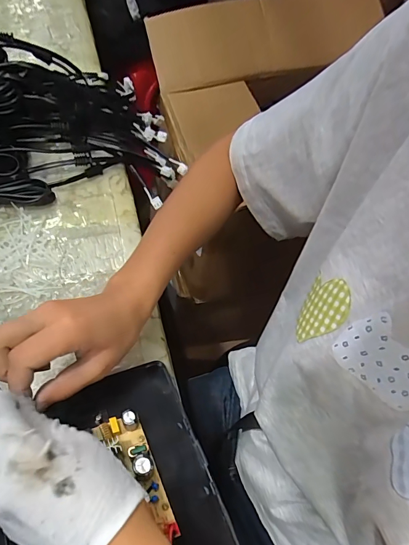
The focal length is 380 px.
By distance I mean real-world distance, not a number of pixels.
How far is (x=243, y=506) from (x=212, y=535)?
0.164m

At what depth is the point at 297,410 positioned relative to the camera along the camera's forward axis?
0.323 m

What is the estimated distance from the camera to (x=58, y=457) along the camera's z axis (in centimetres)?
18.1

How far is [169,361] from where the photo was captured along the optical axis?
0.366 m

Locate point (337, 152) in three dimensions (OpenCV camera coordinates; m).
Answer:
(0.094, -0.083, 0.321)

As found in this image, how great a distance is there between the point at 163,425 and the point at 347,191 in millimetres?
236

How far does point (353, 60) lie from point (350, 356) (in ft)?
0.682

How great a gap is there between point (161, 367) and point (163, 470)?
0.091 metres

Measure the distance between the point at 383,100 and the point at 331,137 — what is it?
4.8 centimetres

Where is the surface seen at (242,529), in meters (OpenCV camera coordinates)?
(0.044, 0.289, 0.388)

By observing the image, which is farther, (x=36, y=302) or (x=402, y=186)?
(x=36, y=302)

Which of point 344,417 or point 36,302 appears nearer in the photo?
point 344,417

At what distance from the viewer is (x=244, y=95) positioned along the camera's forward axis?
2.638ft

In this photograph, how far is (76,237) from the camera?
444 mm

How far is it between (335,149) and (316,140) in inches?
0.75

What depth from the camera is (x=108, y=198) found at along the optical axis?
0.490 m

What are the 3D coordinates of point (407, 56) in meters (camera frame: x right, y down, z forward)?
(0.113, -0.120, 0.270)

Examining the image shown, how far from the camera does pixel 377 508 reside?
0.245 metres

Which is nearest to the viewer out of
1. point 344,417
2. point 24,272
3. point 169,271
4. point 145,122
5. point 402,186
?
point 402,186

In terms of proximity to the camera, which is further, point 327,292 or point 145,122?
point 145,122

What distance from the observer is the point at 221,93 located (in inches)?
31.08

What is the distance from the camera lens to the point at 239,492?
417mm

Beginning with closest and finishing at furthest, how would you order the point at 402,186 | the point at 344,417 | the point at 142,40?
the point at 402,186 → the point at 344,417 → the point at 142,40
